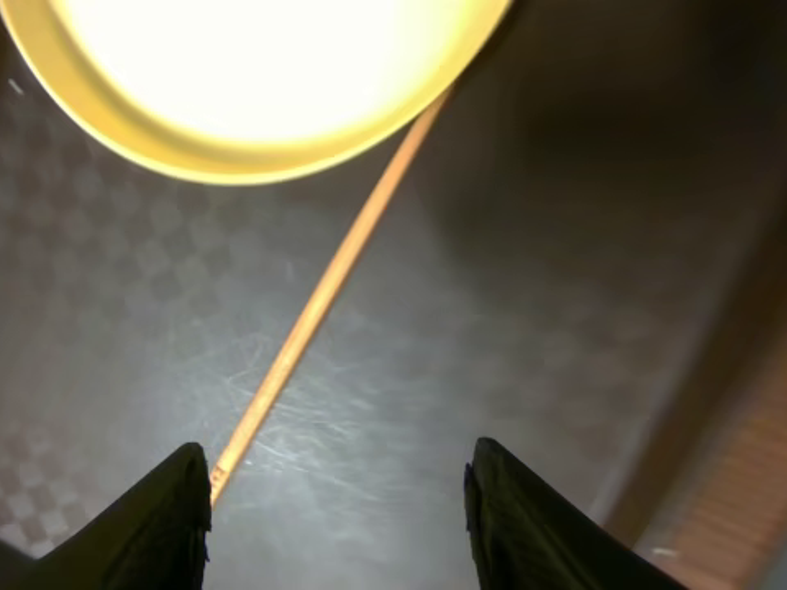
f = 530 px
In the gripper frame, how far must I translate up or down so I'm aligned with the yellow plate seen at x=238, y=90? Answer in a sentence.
Measured in the wrist cam image, the yellow plate's vertical distance from the end effector's aim line is 5.8 cm up.
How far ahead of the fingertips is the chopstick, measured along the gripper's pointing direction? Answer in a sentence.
The along-axis distance from the fingertips to the chopstick works out to 10.7 cm.
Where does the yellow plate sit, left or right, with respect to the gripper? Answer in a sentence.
Relative to the gripper, the yellow plate is on the left.
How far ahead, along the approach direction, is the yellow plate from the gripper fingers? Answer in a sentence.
Counting only the direction the gripper points, the yellow plate is ahead of the jaw tips by 13.4 cm.
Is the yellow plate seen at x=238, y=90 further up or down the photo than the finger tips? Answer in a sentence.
In the photo, the yellow plate seen at x=238, y=90 appears further up.
